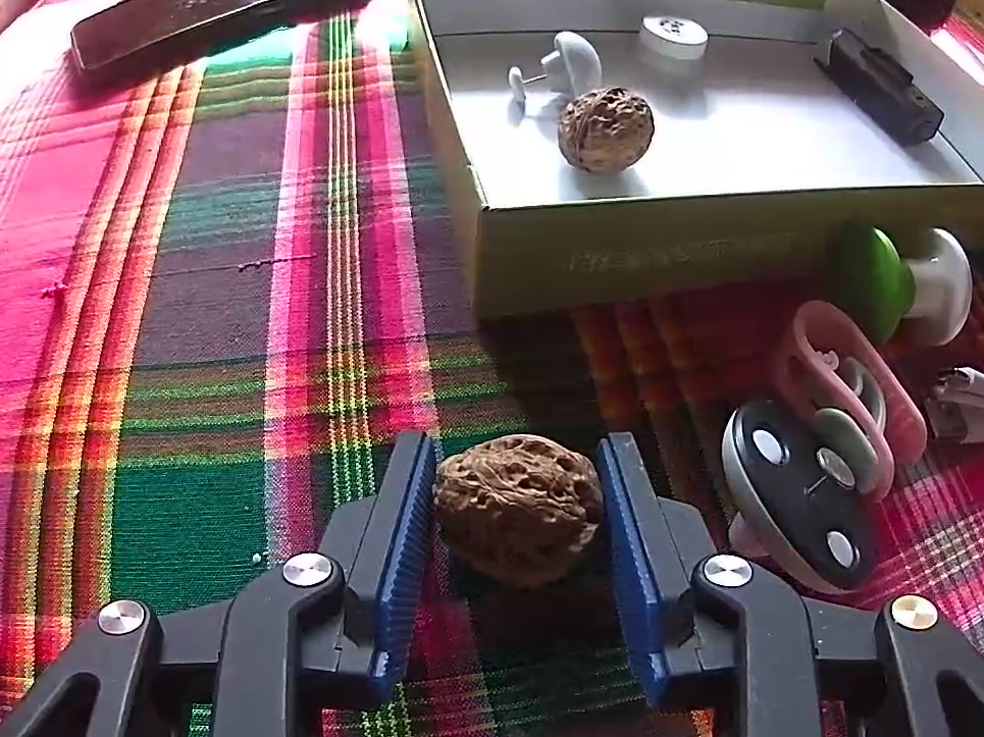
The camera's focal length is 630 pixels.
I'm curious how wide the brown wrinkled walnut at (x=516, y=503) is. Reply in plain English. Approximately 2.9 centimetres.
